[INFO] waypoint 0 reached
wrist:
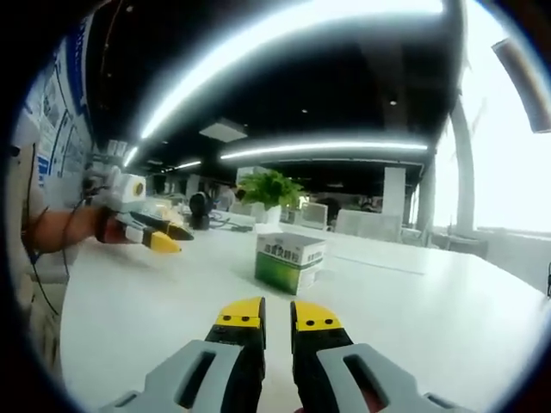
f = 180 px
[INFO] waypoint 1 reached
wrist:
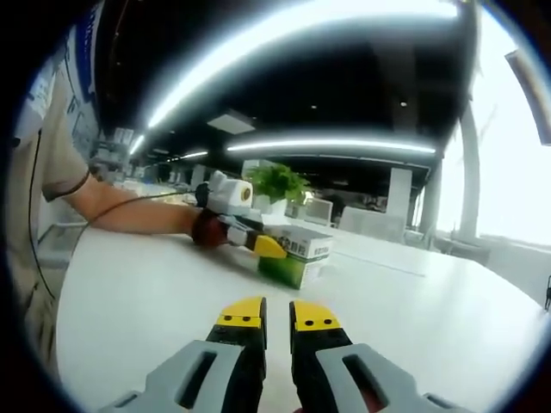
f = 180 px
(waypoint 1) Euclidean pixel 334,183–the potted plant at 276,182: 4.3 meters
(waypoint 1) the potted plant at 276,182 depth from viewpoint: 0.9 meters
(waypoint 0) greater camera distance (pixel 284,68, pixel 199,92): pixel 199,92
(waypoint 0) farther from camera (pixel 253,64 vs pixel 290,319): pixel 253,64
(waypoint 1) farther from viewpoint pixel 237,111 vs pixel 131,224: pixel 237,111
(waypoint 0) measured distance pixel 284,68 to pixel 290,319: 2.8 meters
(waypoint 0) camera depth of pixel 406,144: 3.0 meters
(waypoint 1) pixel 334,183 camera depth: 4.9 meters
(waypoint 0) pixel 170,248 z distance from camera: 0.2 meters
